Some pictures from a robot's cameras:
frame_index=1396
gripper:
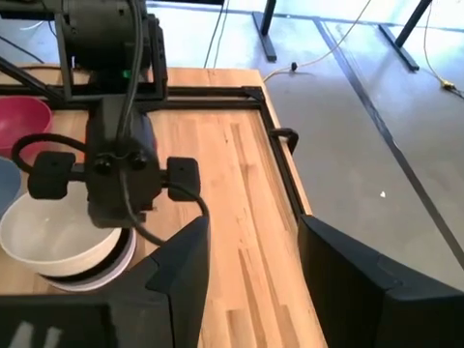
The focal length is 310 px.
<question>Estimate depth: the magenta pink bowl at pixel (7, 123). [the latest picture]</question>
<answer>67.2 centimetres</answer>
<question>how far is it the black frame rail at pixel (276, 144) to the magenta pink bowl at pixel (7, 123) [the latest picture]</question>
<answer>62.1 centimetres</answer>
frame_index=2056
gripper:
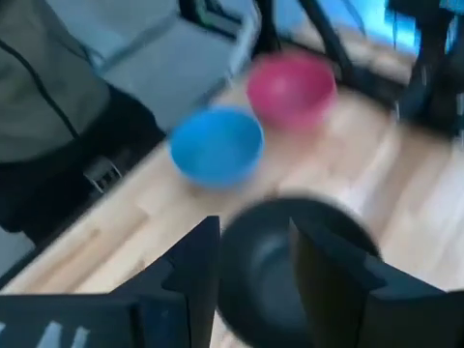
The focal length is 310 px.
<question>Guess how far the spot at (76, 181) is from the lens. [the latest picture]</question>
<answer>87.2 centimetres</answer>
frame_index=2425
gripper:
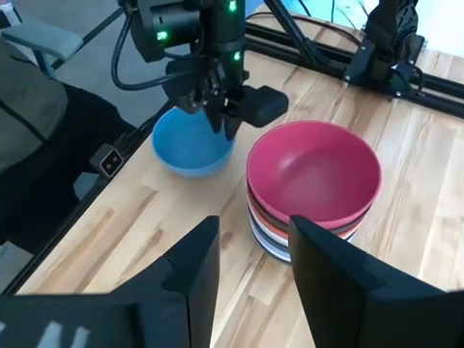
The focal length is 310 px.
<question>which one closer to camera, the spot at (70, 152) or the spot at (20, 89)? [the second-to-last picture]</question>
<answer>The spot at (20, 89)</answer>
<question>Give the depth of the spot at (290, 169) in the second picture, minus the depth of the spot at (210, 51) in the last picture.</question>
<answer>17.0 centimetres</answer>
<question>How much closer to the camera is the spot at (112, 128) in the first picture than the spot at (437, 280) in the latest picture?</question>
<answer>24.6 centimetres</answer>
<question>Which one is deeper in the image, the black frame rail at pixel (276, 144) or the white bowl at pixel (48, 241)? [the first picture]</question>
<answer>The black frame rail</answer>
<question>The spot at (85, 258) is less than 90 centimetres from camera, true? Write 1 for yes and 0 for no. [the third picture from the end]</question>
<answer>1</answer>
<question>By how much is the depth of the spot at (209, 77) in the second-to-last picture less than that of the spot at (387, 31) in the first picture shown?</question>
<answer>151.2 centimetres</answer>
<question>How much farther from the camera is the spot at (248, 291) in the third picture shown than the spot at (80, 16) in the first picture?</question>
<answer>24.9 centimetres</answer>
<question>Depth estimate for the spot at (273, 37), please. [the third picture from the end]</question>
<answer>296.4 centimetres</answer>
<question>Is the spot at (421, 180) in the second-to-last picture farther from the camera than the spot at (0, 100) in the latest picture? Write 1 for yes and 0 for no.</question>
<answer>0</answer>
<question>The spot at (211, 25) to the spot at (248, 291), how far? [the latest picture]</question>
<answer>37.6 centimetres</answer>
